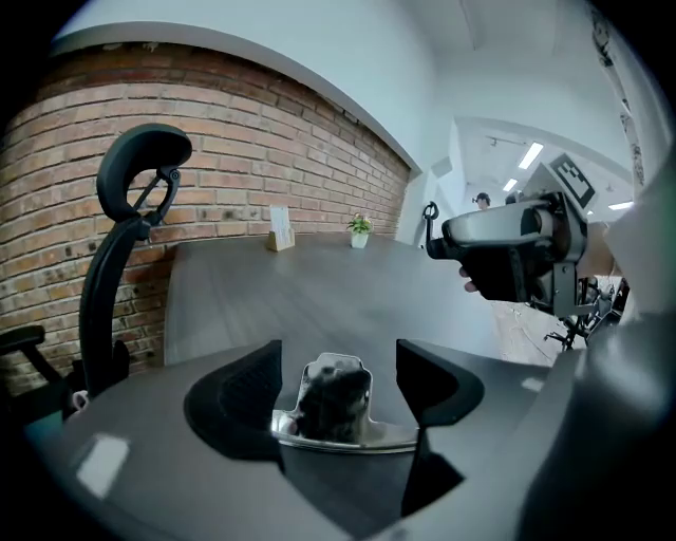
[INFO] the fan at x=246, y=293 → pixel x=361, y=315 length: Not found
[INFO] range to the brick wall at x=265, y=160: 50.8 centimeters
